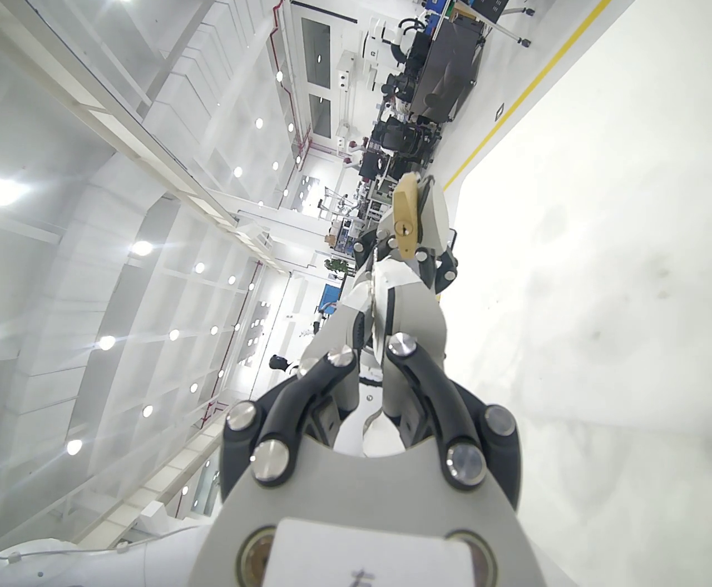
Need depth of the padlock seen at [407, 215] from the camera. Roughly is fine. Write numbers in words.
six inches
Need depth of point [74, 152] from the camera. Roughly is fine. Write numbers in words.
eighty-nine inches
Need depth of point [574, 173] from the camera. Roughly is fine. Write numbers in words.
twelve inches
Need depth of point [130, 290] from the camera. Roughly is fine. Write numbers in words.
one hundred thirty-two inches
Need depth of point [425, 243] from the camera. Roughly is fine. Write numbers in words.
seven inches
Need depth of point [549, 220] from the camera. Roughly is fine. Write numbers in words.
thirteen inches
Not the pixel distance, the real one: how far is the padlock seen at [407, 215] from point [558, 527]? Roughly is fine. Write numbers in words.
twelve inches
